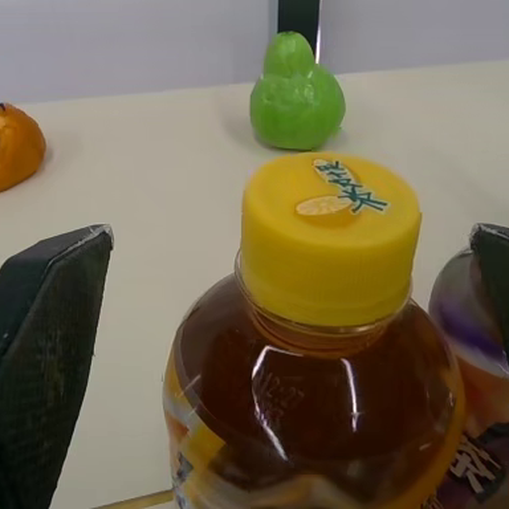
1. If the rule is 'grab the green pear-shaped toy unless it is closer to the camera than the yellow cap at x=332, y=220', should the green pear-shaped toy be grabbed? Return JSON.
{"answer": "yes"}
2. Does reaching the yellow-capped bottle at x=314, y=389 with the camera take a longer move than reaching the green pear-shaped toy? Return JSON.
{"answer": "no"}
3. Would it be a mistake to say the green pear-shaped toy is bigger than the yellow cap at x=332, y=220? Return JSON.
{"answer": "no"}
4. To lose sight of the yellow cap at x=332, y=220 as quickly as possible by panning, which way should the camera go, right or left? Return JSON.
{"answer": "left"}
